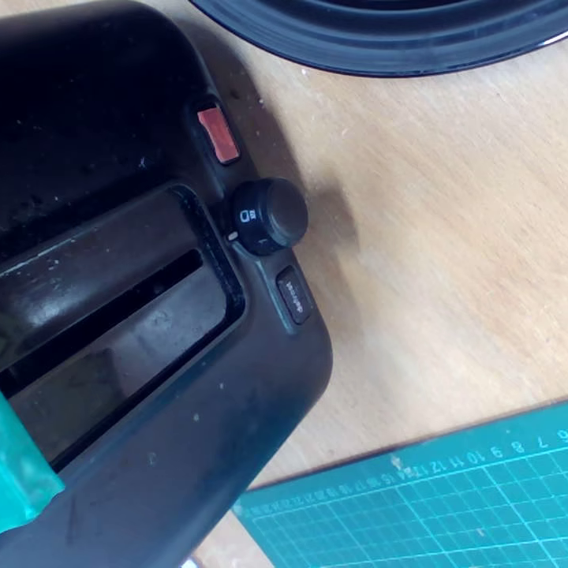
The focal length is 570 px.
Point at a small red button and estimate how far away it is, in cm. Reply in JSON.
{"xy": [210, 117], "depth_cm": 29.3}
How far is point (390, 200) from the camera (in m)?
0.31
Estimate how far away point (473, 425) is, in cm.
35.3
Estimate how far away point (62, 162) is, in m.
0.23
